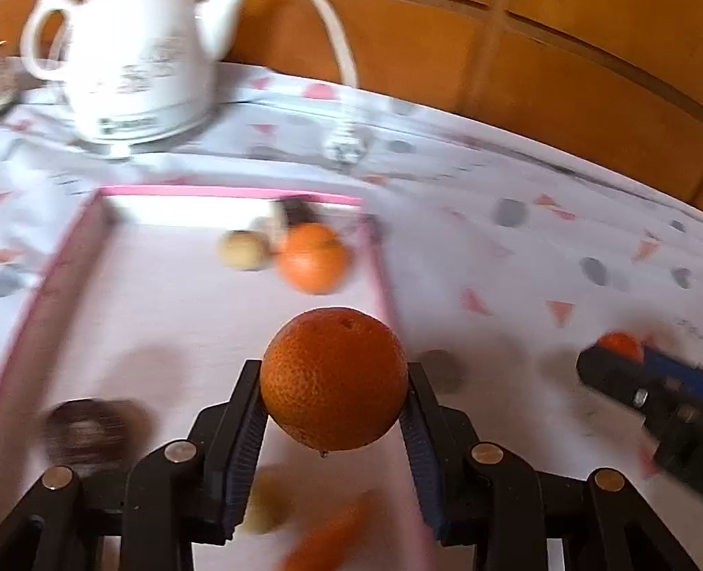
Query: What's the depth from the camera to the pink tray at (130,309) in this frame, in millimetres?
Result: The camera is 215mm from the pink tray at (130,309).
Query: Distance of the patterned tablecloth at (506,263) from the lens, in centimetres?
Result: Close to 31.0cm.
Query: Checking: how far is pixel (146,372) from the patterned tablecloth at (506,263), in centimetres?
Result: Roughly 26.0cm.
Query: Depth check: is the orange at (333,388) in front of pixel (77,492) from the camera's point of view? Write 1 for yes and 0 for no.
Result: 0
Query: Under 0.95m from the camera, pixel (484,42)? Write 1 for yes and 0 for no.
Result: 1
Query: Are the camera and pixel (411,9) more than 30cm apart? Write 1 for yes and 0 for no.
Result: 1
